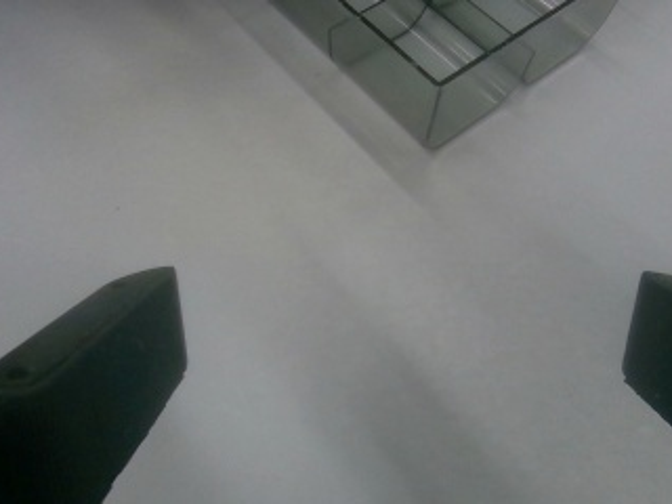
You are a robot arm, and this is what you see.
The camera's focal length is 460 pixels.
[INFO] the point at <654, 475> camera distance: 142 mm
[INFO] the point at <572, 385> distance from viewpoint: 154 mm
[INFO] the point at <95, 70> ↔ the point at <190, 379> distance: 151 mm
